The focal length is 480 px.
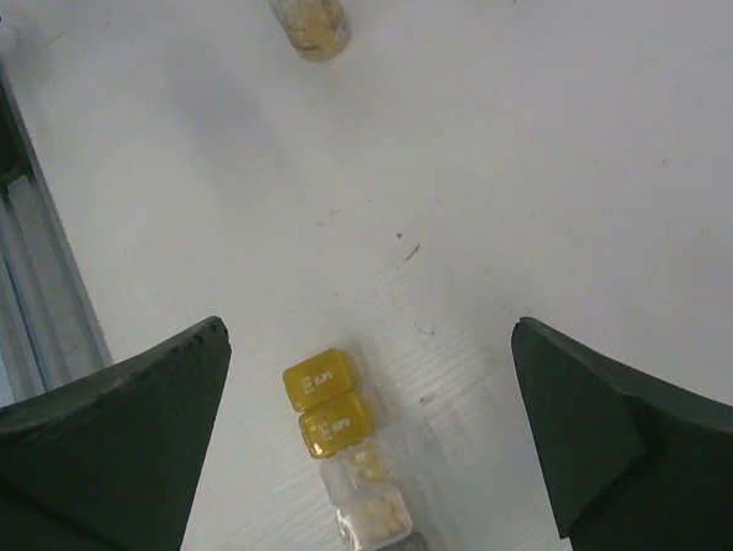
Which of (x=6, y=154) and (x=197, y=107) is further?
(x=6, y=154)

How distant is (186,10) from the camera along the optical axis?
451 millimetres

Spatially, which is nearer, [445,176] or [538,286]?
[538,286]

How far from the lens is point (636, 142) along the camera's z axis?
12.33 inches

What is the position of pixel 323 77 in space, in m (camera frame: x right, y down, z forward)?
(-0.035, -0.161, 0.391)

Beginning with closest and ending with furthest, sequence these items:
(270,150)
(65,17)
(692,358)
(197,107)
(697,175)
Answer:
(692,358) < (697,175) < (270,150) < (197,107) < (65,17)

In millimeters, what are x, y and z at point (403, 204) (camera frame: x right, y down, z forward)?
(27, -51, 343)

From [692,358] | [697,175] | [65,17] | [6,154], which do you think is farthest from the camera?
[65,17]

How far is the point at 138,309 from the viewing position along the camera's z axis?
0.375m

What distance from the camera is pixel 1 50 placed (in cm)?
50.3

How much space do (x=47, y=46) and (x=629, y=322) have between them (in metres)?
0.582

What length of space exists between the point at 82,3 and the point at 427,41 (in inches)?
14.56

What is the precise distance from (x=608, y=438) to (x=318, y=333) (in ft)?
0.842

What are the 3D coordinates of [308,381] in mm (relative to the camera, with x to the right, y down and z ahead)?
(-36, 66, 301)

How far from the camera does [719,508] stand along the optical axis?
6.1cm

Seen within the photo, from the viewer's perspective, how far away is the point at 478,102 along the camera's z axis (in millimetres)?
350

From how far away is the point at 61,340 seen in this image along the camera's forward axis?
39.1 centimetres

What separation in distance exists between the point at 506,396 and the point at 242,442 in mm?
176

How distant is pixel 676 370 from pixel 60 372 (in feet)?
1.426

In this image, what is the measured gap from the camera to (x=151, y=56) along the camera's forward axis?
1.463 feet

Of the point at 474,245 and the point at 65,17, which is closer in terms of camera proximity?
the point at 474,245

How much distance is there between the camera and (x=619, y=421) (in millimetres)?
85
